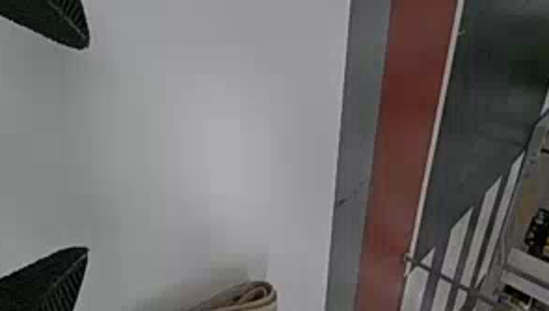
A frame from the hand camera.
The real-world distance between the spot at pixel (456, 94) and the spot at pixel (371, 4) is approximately 5.2 ft.
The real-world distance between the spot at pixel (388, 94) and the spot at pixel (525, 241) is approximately 25.3 ft.
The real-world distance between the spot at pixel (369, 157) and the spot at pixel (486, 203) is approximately 11.9 ft.
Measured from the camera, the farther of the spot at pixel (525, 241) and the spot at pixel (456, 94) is the spot at pixel (525, 241).
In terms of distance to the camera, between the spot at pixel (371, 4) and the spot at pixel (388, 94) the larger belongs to the spot at pixel (388, 94).
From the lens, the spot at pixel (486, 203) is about 17.3 ft away.
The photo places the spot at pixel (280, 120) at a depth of 1.3 ft.
